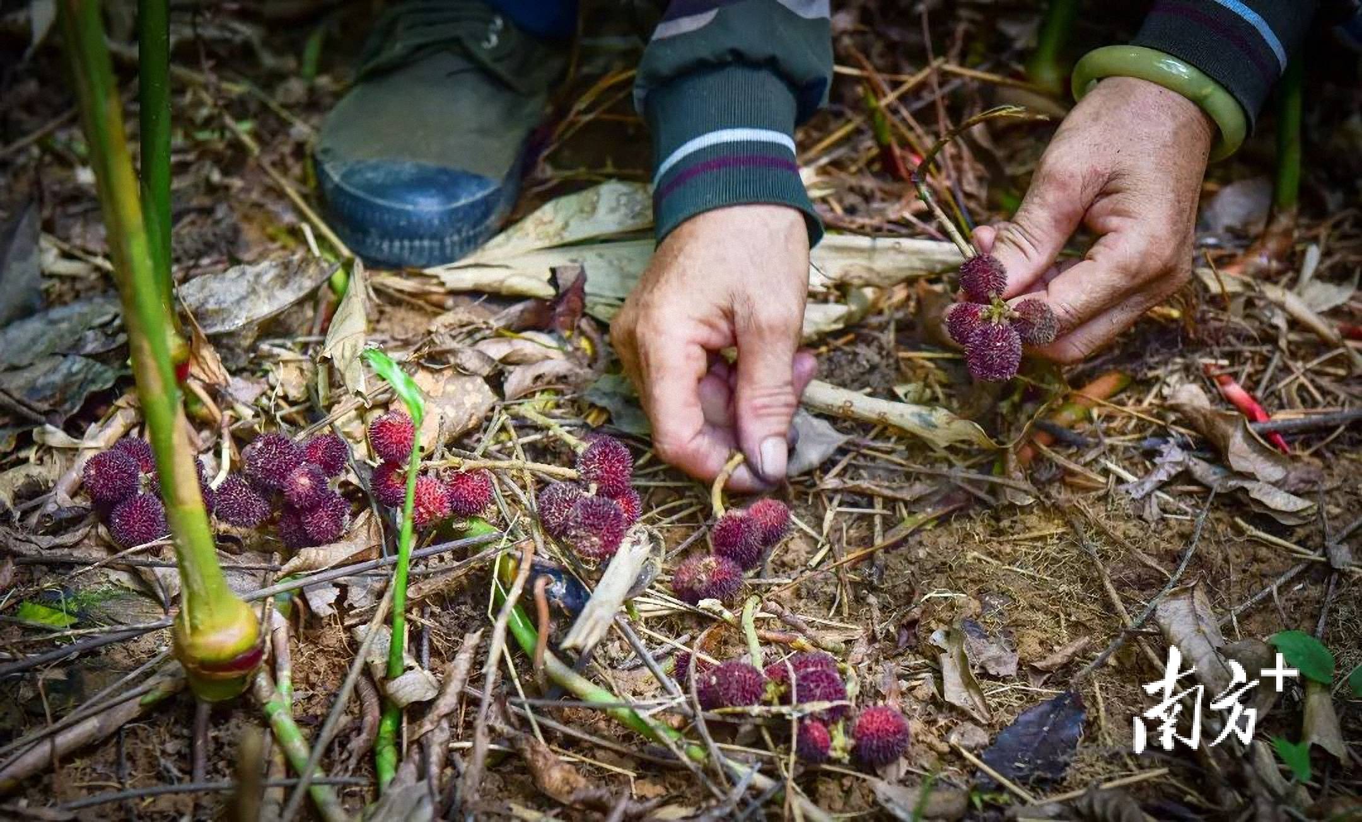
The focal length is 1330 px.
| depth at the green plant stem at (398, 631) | 51.0 centimeters. |
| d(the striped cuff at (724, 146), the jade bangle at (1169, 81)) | 21.0 centimeters. |
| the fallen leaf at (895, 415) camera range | 64.3 centimeters. |
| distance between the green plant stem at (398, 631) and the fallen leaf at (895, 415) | 26.4 centimeters. |
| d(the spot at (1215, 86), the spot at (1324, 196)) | 20.2 centimeters. |
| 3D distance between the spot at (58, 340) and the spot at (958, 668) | 45.1 centimeters. |
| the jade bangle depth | 62.2 centimeters. |
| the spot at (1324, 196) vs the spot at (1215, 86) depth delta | 15.5 centimeters. |
